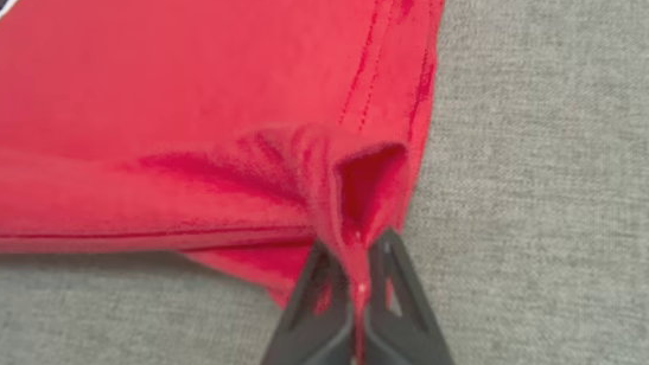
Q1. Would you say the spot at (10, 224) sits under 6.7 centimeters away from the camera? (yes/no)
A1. No.

